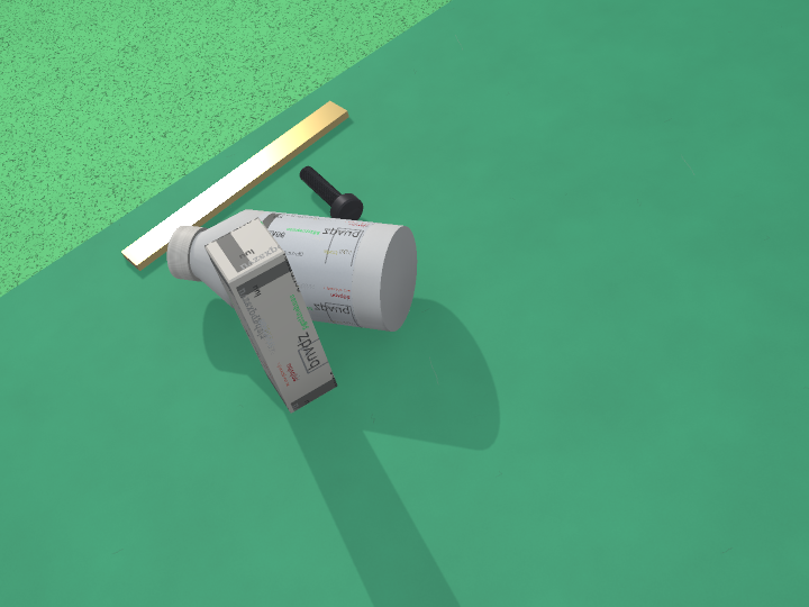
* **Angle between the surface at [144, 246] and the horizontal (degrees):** 0 deg
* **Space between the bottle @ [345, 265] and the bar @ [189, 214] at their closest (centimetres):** 3.5 centimeters
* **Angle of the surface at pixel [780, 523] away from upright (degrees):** 90 deg
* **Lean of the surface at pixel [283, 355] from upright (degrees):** 0 deg
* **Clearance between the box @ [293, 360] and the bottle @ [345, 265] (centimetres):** 0.7 centimeters
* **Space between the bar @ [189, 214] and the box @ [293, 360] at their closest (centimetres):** 12.4 centimeters
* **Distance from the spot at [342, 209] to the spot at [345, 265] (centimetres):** 8.5 centimeters
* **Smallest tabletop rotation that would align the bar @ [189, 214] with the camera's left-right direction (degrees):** 43 deg
